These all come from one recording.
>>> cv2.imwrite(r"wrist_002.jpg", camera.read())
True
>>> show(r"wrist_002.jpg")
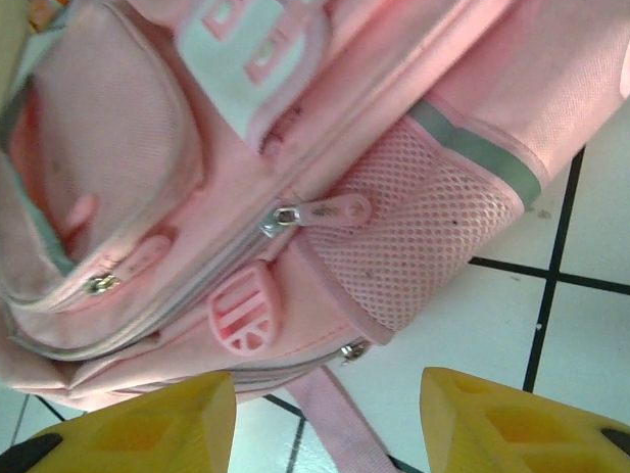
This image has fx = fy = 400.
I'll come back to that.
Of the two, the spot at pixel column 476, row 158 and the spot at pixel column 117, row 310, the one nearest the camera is the spot at pixel column 476, row 158.
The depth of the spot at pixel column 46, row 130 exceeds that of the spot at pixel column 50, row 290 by 0.084 meters.
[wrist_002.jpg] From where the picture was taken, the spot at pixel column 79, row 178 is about 0.244 meters away.
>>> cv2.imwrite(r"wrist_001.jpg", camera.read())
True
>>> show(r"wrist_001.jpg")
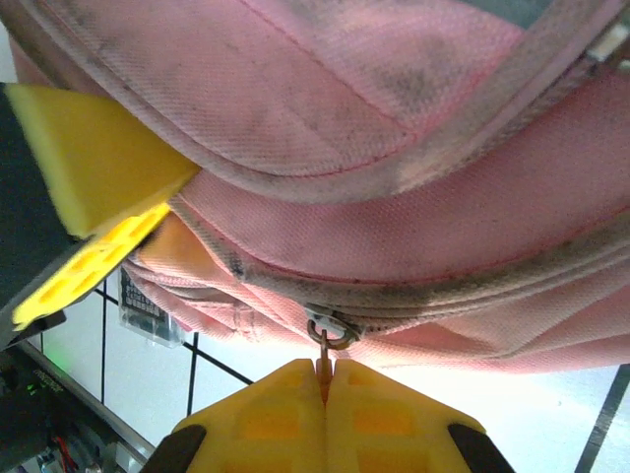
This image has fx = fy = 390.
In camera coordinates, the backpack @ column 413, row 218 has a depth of 0.087 meters.
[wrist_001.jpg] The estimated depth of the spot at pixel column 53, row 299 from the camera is 0.095 meters.
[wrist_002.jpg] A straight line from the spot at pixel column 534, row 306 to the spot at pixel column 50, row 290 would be 0.227 meters long.
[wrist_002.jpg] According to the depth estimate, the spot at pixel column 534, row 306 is 0.168 meters from the camera.
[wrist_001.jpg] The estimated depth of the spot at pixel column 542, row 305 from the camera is 0.092 meters.
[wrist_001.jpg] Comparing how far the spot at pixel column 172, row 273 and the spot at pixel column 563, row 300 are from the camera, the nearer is the spot at pixel column 563, row 300.
